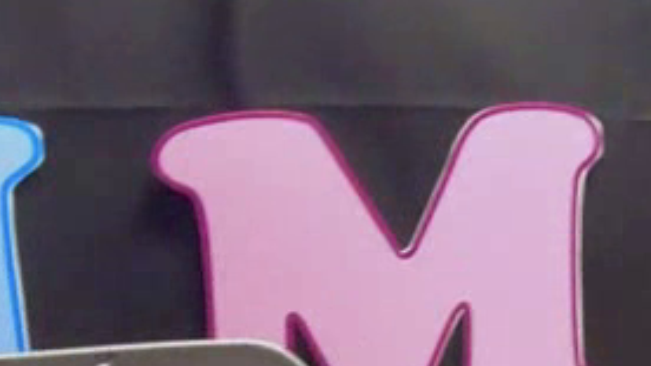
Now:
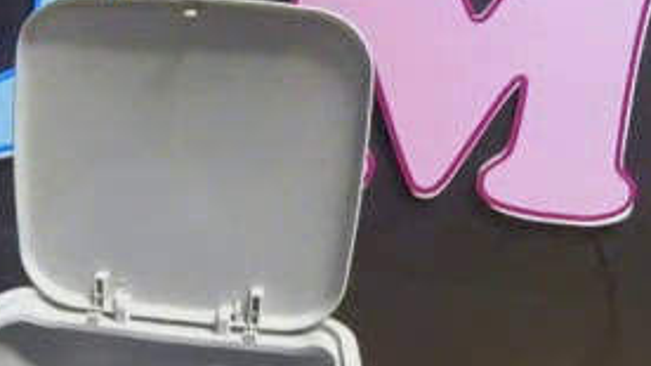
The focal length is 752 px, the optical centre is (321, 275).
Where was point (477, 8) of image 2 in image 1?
[402, 242]
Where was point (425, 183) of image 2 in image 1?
out of view
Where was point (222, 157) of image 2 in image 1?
out of view
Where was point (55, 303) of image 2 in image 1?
out of view
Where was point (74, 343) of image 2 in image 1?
out of view
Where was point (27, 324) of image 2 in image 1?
out of view
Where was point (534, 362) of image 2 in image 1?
out of view
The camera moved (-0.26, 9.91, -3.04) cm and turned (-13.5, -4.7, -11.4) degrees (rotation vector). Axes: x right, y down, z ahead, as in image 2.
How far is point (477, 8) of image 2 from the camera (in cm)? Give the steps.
In image 1: (402, 242)
Lens distortion: too large to triangulate
Depth by eye: about 57.8 cm
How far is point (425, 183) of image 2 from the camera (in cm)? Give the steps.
In image 1: out of view, so can't triangulate
Depth by eye: about 63.8 cm
